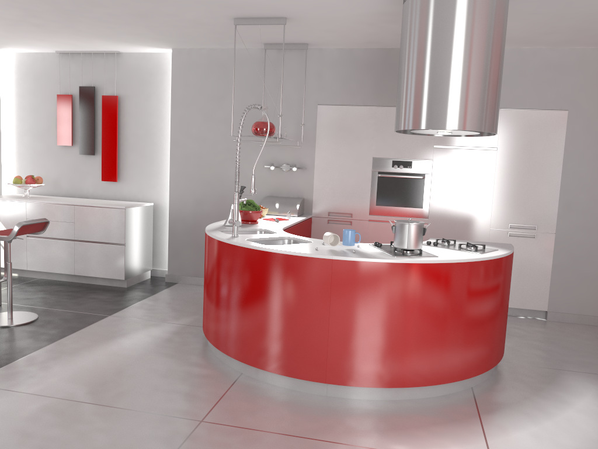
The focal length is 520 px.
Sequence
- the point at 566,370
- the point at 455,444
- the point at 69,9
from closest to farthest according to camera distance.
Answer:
the point at 455,444, the point at 566,370, the point at 69,9

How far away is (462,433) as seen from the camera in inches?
110

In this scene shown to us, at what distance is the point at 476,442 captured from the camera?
8.93 feet

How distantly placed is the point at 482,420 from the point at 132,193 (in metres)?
4.65

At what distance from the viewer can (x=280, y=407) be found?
9.86 ft

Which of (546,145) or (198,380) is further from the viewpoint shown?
(546,145)

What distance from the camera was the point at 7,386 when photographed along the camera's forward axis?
311 cm

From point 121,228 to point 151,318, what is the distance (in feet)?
4.39

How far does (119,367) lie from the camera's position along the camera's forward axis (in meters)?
3.47

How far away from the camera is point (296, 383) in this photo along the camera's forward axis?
3237 mm

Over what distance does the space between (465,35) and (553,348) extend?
2711 millimetres

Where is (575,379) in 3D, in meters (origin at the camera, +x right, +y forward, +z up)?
(1.94, 3.63, -1.09)

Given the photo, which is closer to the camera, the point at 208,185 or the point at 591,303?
the point at 591,303

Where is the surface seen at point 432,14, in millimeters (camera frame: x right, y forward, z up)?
(787, 3055, 1238)

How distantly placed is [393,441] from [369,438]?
12 centimetres

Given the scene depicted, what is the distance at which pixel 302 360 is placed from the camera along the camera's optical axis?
10.4ft

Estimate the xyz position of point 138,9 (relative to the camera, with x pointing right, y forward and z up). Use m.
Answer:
(-1.31, 4.24, 1.76)

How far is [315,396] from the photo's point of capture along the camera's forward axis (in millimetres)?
3170

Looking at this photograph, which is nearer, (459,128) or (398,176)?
(459,128)

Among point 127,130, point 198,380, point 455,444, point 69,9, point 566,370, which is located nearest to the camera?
point 455,444

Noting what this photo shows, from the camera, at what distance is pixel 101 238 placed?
5546 mm

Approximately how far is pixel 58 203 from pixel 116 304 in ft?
4.90

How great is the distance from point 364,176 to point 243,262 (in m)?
2.37
